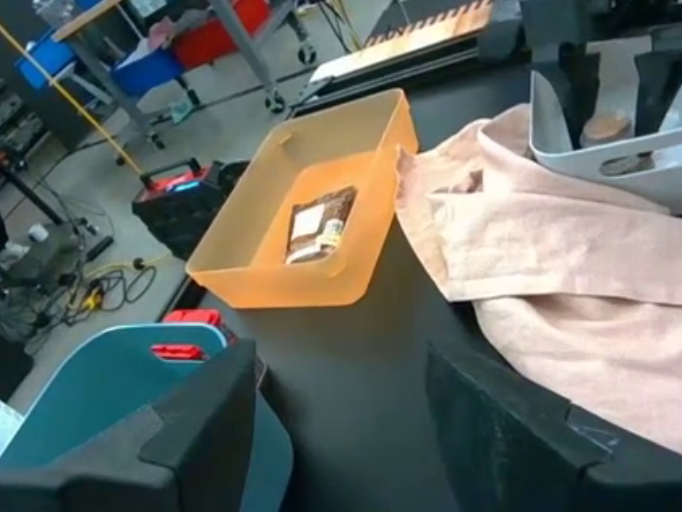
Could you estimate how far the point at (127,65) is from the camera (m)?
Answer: Its depth is about 3.448 metres.
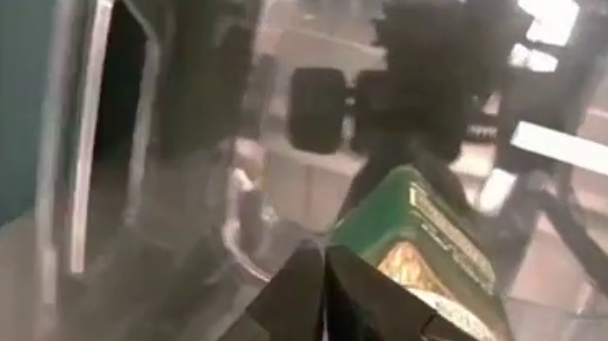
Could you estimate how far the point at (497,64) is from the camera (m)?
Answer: Its depth is about 0.191 metres.
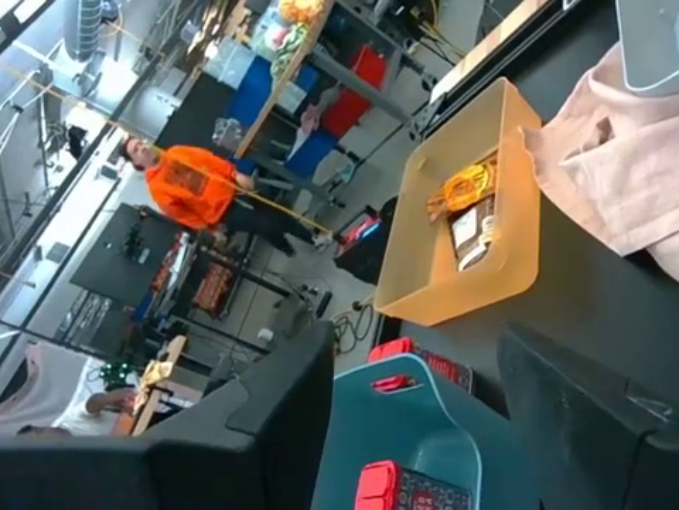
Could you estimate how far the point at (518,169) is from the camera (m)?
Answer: Its depth is about 0.446 metres.
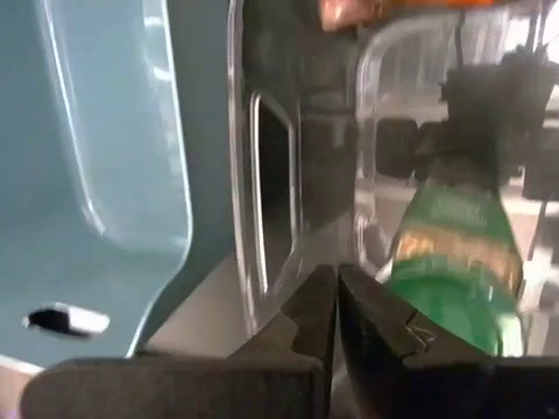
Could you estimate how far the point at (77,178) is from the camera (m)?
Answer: Its depth is about 0.302 metres.
